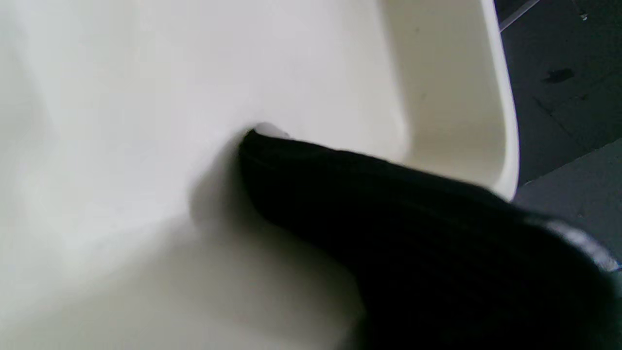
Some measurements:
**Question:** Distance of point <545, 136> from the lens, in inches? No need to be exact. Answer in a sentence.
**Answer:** The camera sees point <545, 136> at a depth of 72 in.

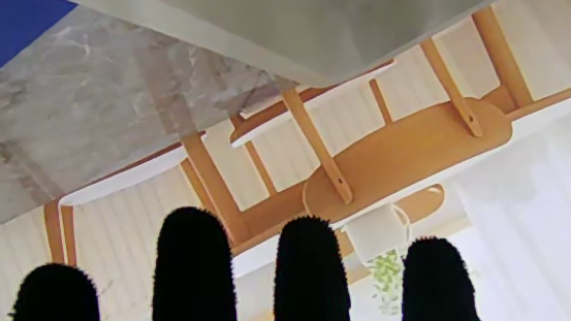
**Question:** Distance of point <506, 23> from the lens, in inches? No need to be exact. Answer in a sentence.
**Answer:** The camera sees point <506, 23> at a depth of 19 in.

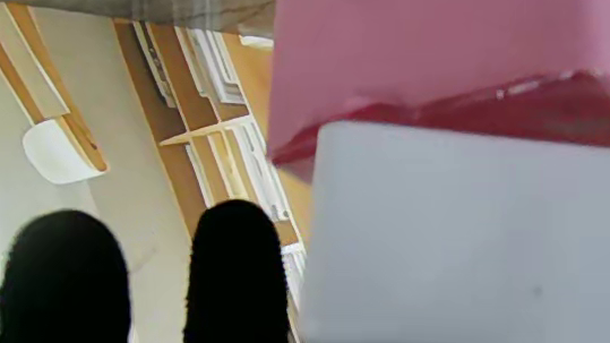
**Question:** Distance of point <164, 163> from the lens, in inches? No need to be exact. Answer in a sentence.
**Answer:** The camera sees point <164, 163> at a depth of 20 in.

